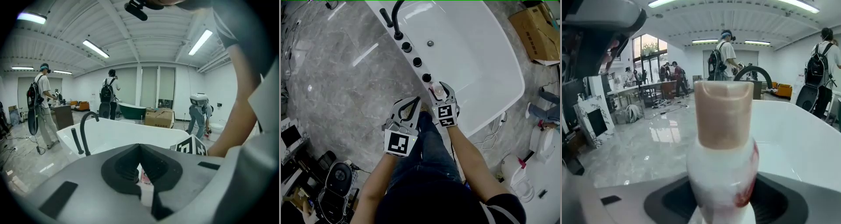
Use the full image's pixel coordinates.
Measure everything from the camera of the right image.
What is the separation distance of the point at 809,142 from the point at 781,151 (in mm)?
330

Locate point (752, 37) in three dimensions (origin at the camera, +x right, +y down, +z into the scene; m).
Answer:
(2.284, -3.744, 3.943)

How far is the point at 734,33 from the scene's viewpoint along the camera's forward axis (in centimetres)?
390.7

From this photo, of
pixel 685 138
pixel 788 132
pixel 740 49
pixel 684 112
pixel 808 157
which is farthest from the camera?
pixel 740 49

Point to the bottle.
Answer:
(721, 168)

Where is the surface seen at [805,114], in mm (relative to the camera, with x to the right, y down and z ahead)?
(853, -1, 550)

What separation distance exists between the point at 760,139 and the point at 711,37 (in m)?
5.47

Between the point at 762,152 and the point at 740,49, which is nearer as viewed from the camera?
the point at 762,152

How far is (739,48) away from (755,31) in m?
2.12

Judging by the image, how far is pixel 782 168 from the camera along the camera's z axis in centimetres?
55.4

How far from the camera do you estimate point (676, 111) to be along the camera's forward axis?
280.8cm

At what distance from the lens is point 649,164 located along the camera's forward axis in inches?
39.82

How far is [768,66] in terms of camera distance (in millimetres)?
5125

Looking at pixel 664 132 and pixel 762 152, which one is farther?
pixel 664 132

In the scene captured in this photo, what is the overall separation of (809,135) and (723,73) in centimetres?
154.7

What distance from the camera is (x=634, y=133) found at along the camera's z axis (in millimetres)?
1768

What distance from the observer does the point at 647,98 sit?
3.55 metres

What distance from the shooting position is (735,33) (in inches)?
153.27
